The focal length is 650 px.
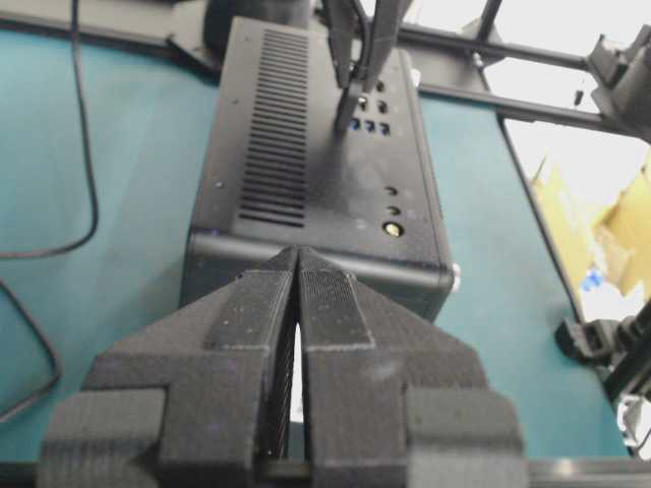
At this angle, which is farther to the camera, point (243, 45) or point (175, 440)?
point (243, 45)

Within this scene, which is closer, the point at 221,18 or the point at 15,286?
the point at 15,286

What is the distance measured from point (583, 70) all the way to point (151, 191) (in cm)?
70.1

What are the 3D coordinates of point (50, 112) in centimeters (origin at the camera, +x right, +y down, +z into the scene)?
(-25.4, -12.4, 62.5)

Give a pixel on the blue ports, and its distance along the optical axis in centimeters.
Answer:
(369,126), 36.3 centimeters

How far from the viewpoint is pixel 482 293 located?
0.571 metres

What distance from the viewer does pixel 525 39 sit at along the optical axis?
101.2 cm

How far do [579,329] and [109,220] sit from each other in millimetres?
406

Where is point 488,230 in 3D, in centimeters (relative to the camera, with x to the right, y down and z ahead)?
(17.4, -1.0, 64.0)

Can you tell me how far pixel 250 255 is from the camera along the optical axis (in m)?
0.276

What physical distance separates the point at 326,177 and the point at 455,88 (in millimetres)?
556

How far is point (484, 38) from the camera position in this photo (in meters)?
0.953

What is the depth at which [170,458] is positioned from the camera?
7.0cm

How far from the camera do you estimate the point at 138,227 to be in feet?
1.763

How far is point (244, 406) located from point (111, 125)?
599 mm

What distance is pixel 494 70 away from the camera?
914 mm

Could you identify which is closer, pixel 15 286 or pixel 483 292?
pixel 15 286

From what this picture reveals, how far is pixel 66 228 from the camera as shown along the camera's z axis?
0.520m
